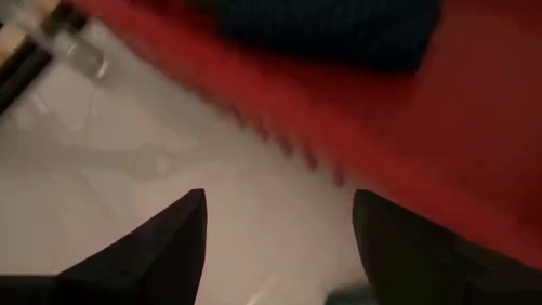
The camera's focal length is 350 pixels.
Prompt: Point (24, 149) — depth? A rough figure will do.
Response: Roughly 55 centimetres from the viewpoint.

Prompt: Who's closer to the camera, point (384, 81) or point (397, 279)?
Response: Going with point (397, 279).

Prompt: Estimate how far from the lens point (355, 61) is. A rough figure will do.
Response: The camera is 38 centimetres from point (355, 61).

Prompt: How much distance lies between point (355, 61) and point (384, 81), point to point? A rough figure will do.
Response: 4 centimetres or so.

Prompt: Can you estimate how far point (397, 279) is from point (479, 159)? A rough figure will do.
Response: They're about 29 centimetres apart.

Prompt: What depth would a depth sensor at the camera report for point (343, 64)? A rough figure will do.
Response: The depth is 39 centimetres.

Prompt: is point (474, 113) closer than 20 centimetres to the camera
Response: nope

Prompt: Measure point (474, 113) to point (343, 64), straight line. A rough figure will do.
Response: I'd say 13 centimetres.

